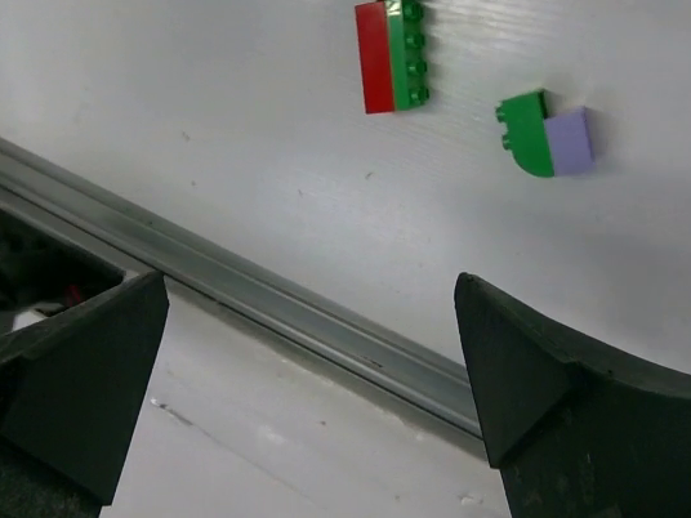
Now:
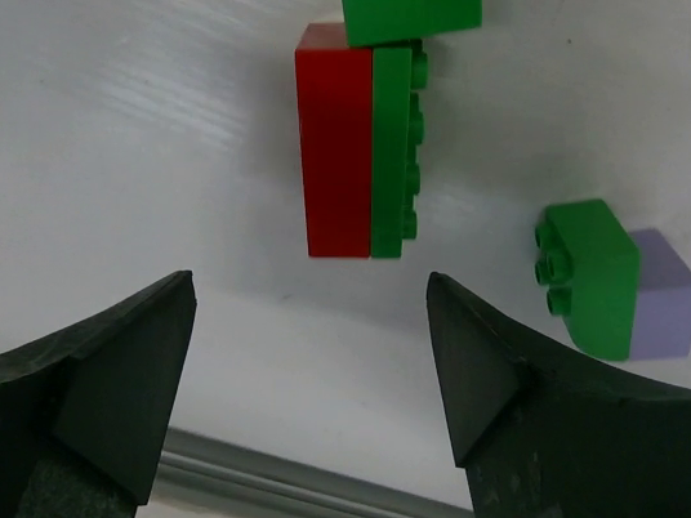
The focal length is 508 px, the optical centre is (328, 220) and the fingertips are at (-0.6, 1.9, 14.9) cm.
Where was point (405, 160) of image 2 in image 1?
[405, 66]
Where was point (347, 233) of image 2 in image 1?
[382, 99]
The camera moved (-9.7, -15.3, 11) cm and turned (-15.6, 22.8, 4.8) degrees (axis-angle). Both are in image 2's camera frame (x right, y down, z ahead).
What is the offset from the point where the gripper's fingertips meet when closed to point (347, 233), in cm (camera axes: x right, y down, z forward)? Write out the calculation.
Match in image 1: (382, 99)
Lens distortion: small
Without the rotation = (382, 99) rotated by (15.6, -22.8, -4.8) degrees = (149, -69)
Disparity in y = -69 − 233 = -302 px
Pixels from centre = -69 − 220 = -289 px
Depth = (focal length × move down − pixels from centre × move ahead) / disparity = (508 × (-15.3) − (-289) × 11) / (-302) = (-7772.4 − (-3179)) / (-302) = -4593.4 / (-302) = 15.2 cm
Right of the camera = (x − centre x) × depth / focal length = (347 − 328) × 15.2 / 508 = 0.6 cm
Down from the camera = (y − centre y) × depth / focal length = (233 − 220) × 15.2 / 508 = 0.4 cm
Offset = (right, down, depth) − fingertips = (0.6, 0.4, 15.2) − (-0.6, 1.9, 14.9) = (1.2, -1.5, 0.3) cm
Would the fingertips close on that exact spot? maybe
